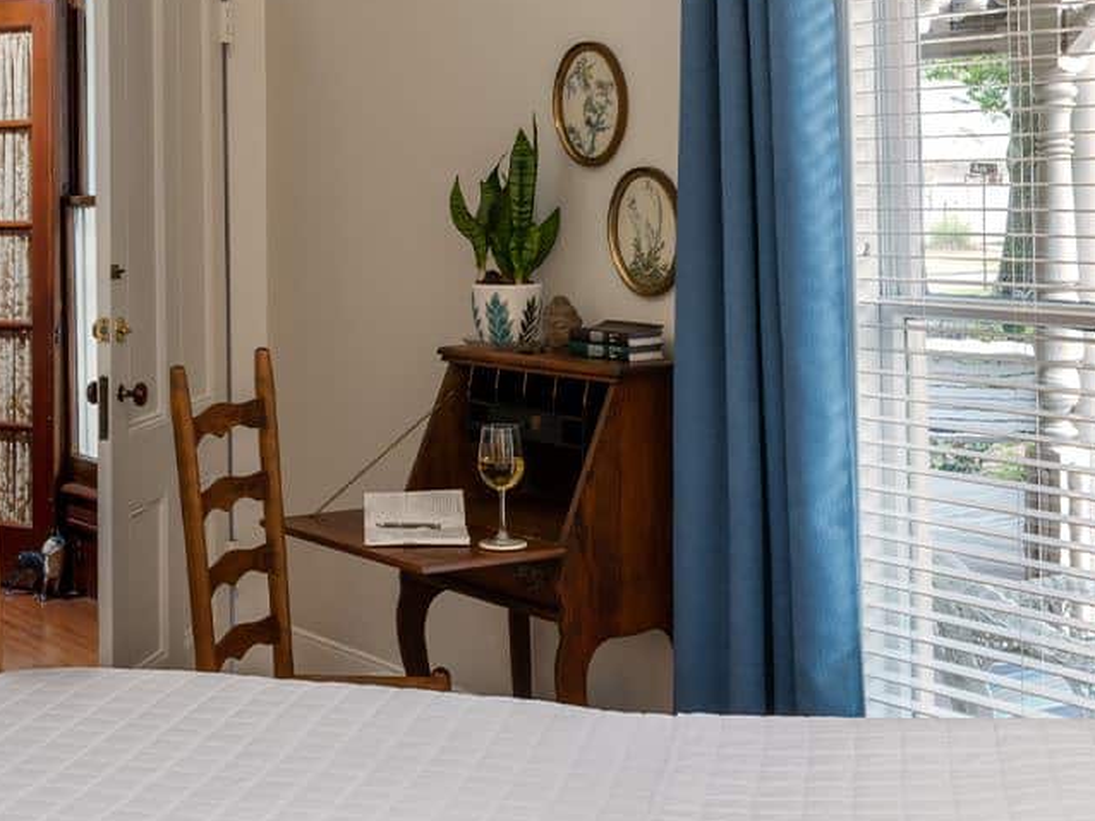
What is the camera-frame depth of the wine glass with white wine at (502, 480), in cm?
347.7
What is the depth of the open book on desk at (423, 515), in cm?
366.4
